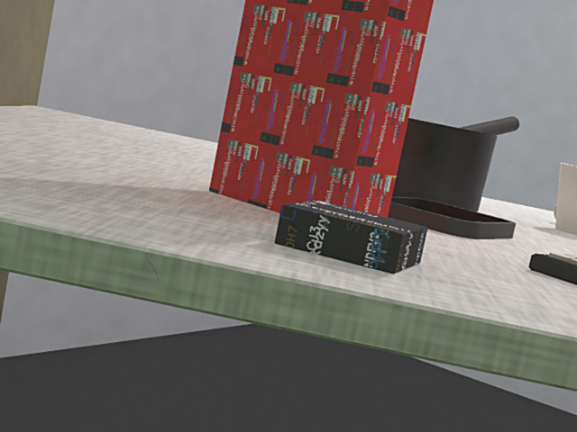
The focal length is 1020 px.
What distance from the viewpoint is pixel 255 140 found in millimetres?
869

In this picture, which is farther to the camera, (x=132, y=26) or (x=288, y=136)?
(x=132, y=26)

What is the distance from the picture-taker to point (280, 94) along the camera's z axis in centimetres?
85.2

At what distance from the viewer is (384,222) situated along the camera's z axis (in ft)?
2.269

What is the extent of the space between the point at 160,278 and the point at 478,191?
28.67 inches

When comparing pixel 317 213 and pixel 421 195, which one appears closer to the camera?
pixel 317 213

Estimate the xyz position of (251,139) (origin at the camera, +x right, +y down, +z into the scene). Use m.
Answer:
(-0.032, -0.065, 0.873)

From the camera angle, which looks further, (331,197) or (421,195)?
(421,195)

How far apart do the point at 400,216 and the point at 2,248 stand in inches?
18.68

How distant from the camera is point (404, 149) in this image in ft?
3.928

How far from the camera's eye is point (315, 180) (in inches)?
32.49

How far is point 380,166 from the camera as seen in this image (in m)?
0.825

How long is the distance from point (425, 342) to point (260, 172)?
0.330 metres

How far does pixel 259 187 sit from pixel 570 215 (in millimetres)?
495

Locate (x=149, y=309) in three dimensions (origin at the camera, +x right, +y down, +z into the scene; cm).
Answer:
(-53.4, 35.8, 392.1)

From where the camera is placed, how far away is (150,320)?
155.18 inches

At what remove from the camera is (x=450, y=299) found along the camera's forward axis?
606mm
